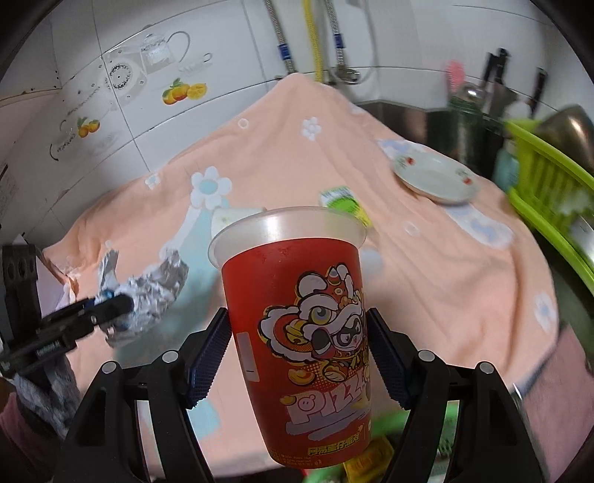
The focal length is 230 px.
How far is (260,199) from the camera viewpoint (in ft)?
1.438

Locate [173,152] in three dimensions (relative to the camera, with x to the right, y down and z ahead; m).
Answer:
(-0.282, -0.229, 0.431)

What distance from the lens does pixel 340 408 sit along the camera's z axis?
7.6 cm

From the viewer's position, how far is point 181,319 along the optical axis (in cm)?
28.7

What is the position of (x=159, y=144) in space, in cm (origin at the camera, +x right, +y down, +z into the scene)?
(-30.9, -24.5, 40.6)

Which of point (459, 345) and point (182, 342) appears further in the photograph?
point (182, 342)

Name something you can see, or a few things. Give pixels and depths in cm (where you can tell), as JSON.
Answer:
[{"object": "white plate", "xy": [434, 177], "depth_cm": 38.1}, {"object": "lime-green dish rack", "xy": [550, 190]}, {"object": "red printed cup", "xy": [304, 334], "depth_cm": 8.0}, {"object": "paper ball", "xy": [149, 294], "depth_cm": 16.7}]

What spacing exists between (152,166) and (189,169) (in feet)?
0.337

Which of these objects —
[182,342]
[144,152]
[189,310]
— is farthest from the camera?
[144,152]

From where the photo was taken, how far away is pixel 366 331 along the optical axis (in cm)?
9.9

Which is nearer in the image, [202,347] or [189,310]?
[202,347]

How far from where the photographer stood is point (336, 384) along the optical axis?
0.256 ft

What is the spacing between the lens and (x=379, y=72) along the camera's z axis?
0.457m

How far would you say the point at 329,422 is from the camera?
7.3 cm

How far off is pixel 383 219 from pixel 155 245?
45.6 cm

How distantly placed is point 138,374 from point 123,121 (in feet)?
1.745

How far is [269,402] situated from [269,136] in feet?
1.526

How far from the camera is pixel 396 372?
73 millimetres
